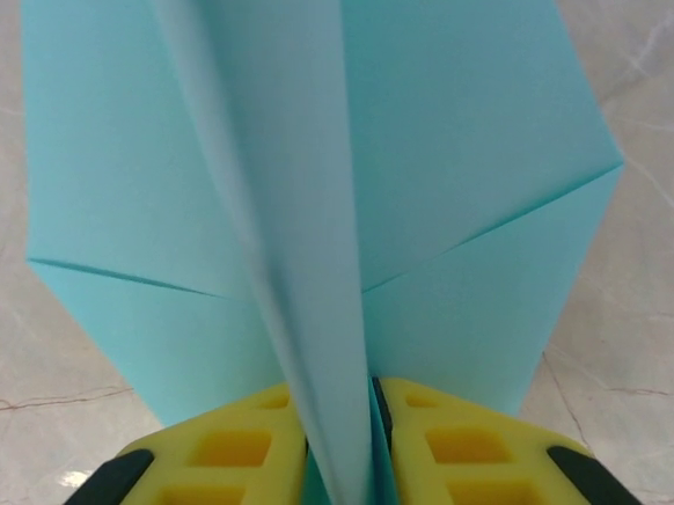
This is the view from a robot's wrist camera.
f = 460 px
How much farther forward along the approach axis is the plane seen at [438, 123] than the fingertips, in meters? 0.008 m.
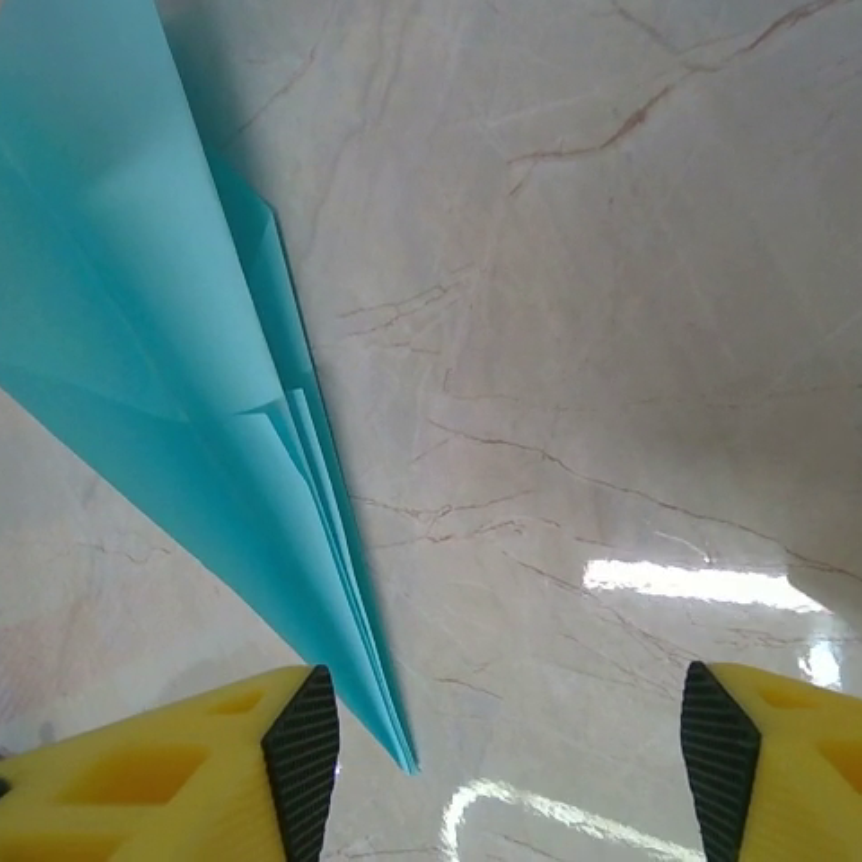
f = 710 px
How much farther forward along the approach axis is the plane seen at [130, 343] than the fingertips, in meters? 0.098 m.
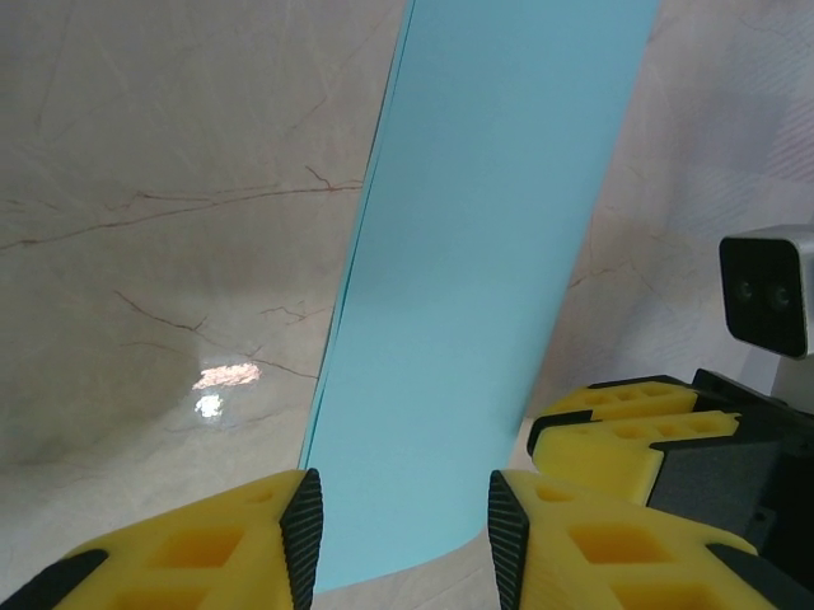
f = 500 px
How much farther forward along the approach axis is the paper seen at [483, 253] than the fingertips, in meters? 0.073 m.
